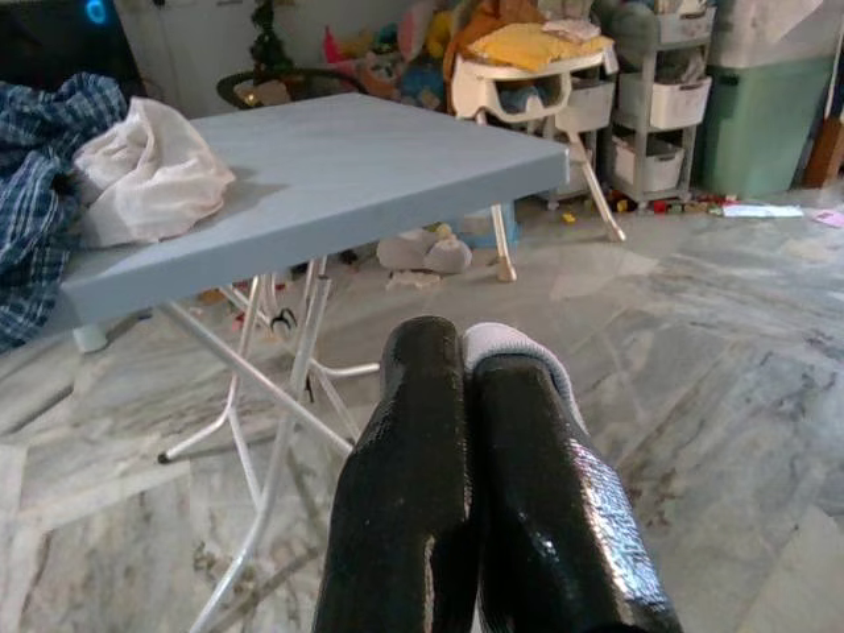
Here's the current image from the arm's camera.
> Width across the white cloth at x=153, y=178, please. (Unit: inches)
6.3 in.
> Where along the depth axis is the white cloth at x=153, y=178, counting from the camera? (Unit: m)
0.546 m.
